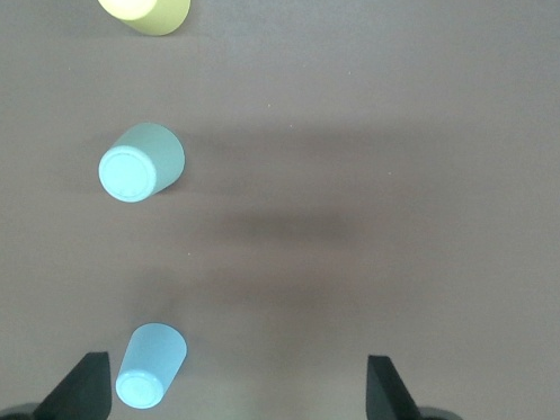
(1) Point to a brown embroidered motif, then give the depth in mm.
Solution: No brown embroidered motif in this image
(2) Tell me how far into the scene the green cup @ (140, 159) sits, measured from the camera. [mm]
Solution: 405
